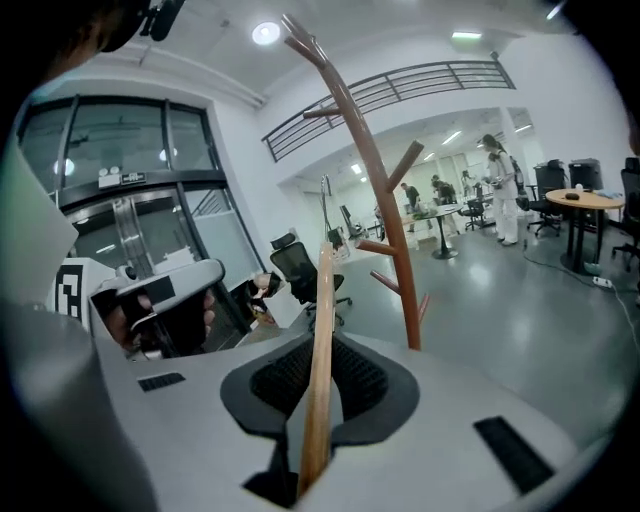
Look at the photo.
[request] Which has the larger depth value, the spot at column 326, row 120 or the spot at column 326, row 162? Format: JSON
[reply] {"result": "spot at column 326, row 162"}
[request] From where this photo was taken, how far away is the spot at column 278, row 325? Give it in feet. Format: JSON
[reply] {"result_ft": 7}
[request] The spot at column 451, row 312 is how far from the camera? Give it in feet. Format: JSON
[reply] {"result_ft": 4}
[request] What's the 3D distance the spot at column 278, row 325 to the spot at column 451, row 312? Give it in feet. Format: JSON
[reply] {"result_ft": 7}
